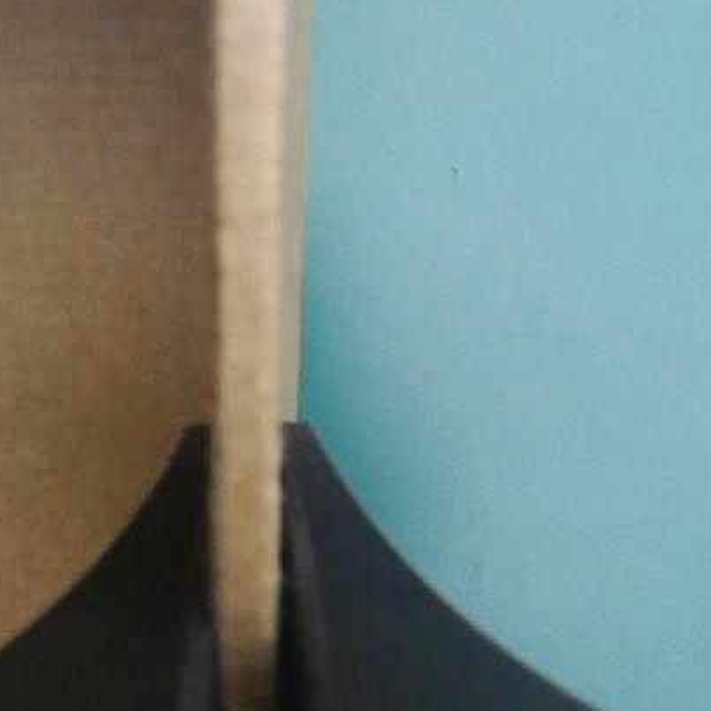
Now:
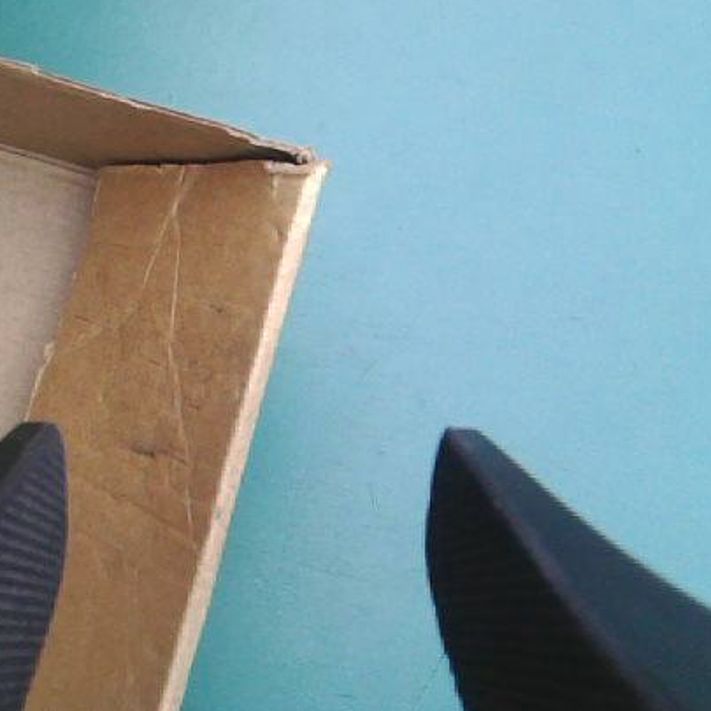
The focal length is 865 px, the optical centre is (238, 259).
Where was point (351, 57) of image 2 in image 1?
hidden
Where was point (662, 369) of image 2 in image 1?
[484, 379]
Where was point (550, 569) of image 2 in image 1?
on the gripper
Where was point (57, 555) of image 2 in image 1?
on the gripper
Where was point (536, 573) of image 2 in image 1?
on the gripper
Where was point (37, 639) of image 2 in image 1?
on the gripper
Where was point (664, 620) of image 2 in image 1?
on the gripper
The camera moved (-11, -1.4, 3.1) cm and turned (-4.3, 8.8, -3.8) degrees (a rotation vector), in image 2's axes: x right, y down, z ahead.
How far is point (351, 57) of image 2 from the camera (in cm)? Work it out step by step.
Same point in image 1: hidden, so can't triangulate
Depth by eye ≈ 31.1 cm
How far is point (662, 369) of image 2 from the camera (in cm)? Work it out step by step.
Same point in image 1: (484, 379)
Lens distortion: small
Without the rotation = (484, 379) rotated by (4.3, -8.8, 3.8) degrees = (338, 322)
Disparity in x = 338 − 662 = -324 px
Pixels from centre = 338 − 238 = 100 px
Depth = (focal length × move right − pixels from centre × move ahead) ÷ disparity = (865 × (-11) − 100 × 3.1) ÷ (-324) = (-9515 − 310) ÷ (-324) = -9825 ÷ (-324) = 30.3 cm
